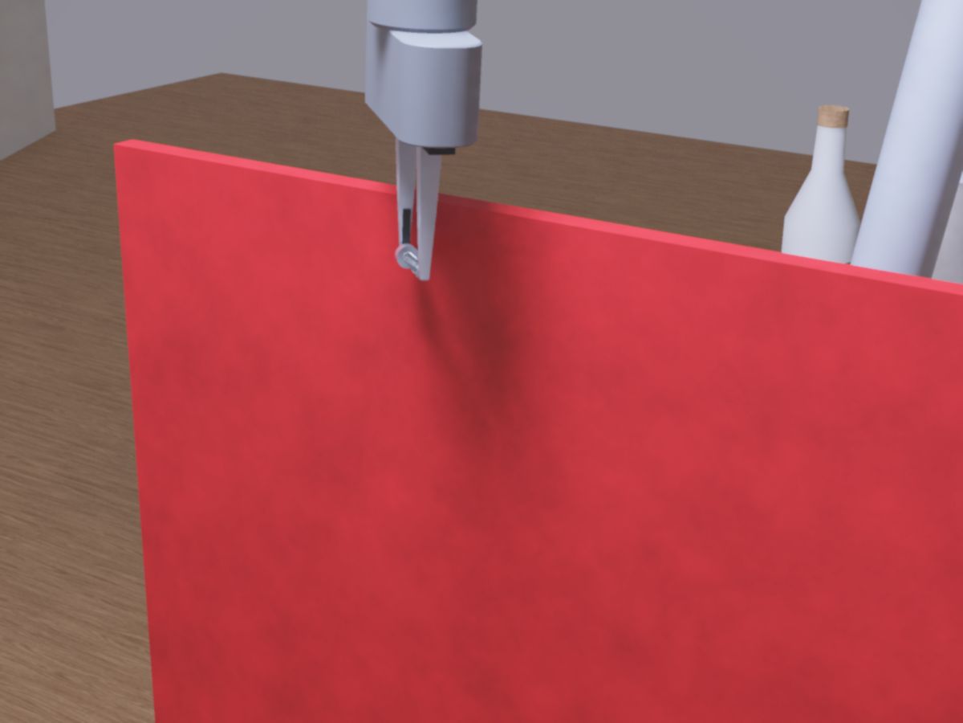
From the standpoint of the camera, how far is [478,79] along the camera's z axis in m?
0.868

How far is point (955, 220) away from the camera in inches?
50.64

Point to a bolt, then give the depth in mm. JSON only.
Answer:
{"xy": [408, 257], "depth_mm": 973}

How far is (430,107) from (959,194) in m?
0.608

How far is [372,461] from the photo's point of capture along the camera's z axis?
1089 mm

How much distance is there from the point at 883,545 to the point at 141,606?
1989mm

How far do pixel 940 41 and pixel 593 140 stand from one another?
534.0cm

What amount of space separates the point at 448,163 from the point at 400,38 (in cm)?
501.8

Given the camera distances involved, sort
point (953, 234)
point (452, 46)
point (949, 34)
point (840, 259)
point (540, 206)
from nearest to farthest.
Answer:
point (452, 46) < point (949, 34) < point (953, 234) < point (840, 259) < point (540, 206)

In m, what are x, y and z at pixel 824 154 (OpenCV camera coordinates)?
(0.343, -0.206, 1.487)

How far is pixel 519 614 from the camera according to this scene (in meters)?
1.059

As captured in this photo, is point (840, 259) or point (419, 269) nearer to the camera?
point (419, 269)

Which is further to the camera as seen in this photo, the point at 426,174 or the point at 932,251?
the point at 932,251

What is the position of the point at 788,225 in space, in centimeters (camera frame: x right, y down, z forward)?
(31.3, -13.9, 151.7)

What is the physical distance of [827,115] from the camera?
1.474 metres

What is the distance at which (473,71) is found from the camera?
86.1 centimetres

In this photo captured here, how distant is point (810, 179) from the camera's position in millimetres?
1503

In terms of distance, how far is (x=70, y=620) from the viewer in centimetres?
261.3
